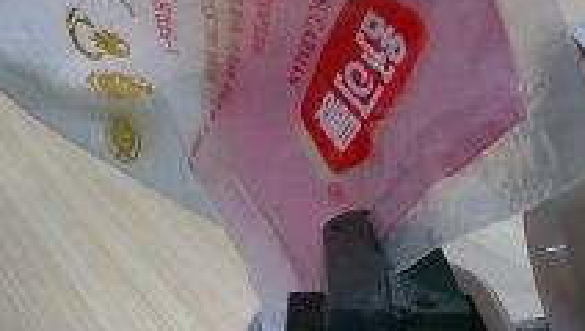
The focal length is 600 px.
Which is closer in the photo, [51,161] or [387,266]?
[387,266]

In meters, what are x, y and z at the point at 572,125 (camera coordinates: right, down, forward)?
(0.041, -0.006, 0.086)

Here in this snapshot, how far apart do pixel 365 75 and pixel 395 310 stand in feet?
0.157

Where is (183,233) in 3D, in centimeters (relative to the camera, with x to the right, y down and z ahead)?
(-6.4, 4.0, 35.5)

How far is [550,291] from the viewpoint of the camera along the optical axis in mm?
148

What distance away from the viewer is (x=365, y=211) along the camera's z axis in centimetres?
12.7

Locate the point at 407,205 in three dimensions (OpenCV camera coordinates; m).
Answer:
(0.021, 0.007, 0.110)

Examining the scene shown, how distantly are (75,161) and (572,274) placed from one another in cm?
37.1

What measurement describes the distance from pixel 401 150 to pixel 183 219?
26.7 centimetres

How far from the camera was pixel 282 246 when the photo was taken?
0.159 meters

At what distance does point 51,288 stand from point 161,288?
0.244 ft

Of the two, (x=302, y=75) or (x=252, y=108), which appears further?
(x=252, y=108)

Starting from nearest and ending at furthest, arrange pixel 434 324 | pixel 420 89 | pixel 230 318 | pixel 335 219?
1. pixel 434 324
2. pixel 420 89
3. pixel 335 219
4. pixel 230 318

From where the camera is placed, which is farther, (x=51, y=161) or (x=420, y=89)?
(x=51, y=161)

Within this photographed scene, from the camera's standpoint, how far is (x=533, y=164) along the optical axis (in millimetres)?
88

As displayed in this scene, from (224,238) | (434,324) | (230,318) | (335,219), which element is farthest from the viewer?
(224,238)

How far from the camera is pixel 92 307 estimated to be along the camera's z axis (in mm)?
333

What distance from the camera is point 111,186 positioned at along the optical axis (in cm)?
40.5

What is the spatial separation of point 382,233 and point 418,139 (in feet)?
0.065

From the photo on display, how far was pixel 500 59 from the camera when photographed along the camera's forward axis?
8.9 centimetres

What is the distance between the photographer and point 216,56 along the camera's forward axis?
0.485 feet

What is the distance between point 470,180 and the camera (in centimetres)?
9.5

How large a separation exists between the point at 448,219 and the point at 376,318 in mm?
26
